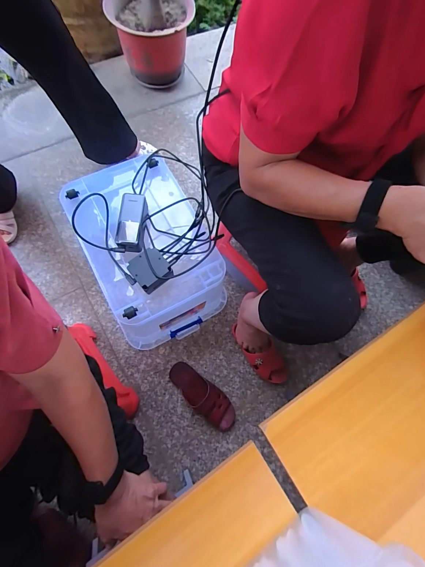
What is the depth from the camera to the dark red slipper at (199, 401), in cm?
78.9
